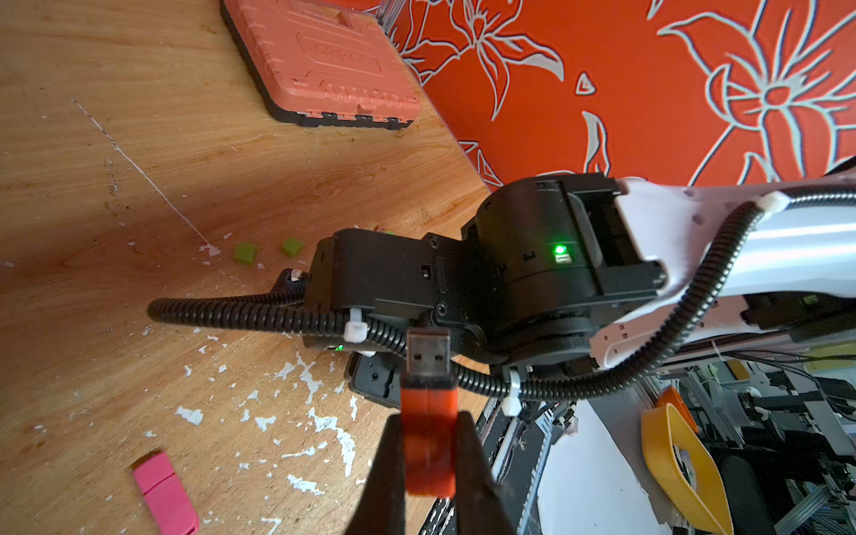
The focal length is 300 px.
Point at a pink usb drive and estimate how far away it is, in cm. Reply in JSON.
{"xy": [167, 500], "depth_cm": 21.2}
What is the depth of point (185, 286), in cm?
27.3
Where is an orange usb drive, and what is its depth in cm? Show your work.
Location: (426, 448)
Opposite edges: (401, 413), (457, 412)
Size in pixels = sqrt((457 - 401)^2 + (413 - 412)^2) = 56 px
True size: about 1.6 cm
Depth = focal length * true size / size in pixels = 300 * 1.6 / 56 = 8.6 cm
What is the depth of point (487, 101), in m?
0.713
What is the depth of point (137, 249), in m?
0.263
